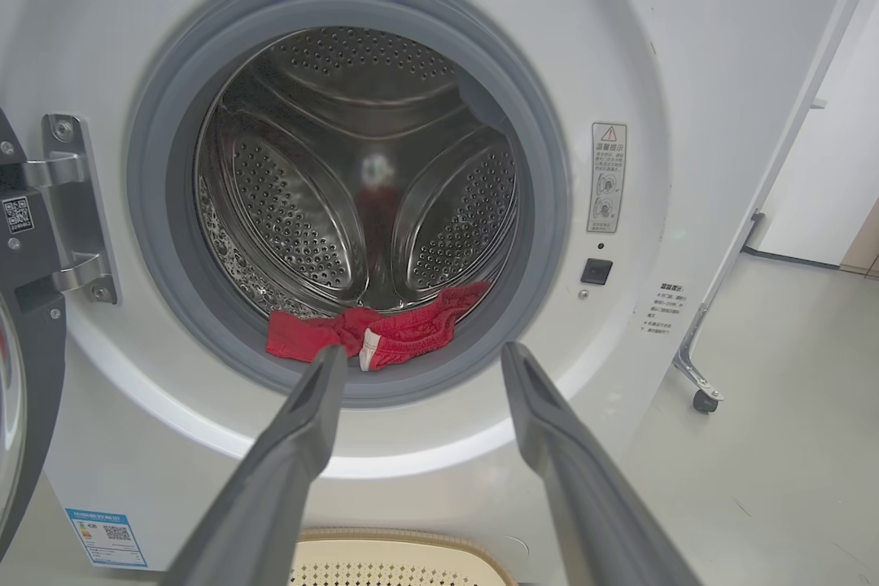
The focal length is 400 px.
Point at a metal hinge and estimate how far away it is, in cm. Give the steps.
Position in the image: (59, 176)
Edges: (48, 115), (79, 287)
Size in the image = sqrt((79 - 48)**2 + (287 - 115)**2) = 175 px
Real size ~ 11.6 cm
Distance from the camera = focal length * real size / size in the image = 400 * 11.6 / 175 = 26.5 cm
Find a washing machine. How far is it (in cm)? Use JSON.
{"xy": [190, 165], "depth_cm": 30.9}
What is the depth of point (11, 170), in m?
0.227
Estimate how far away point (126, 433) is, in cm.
35.6
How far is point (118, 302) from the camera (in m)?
0.309
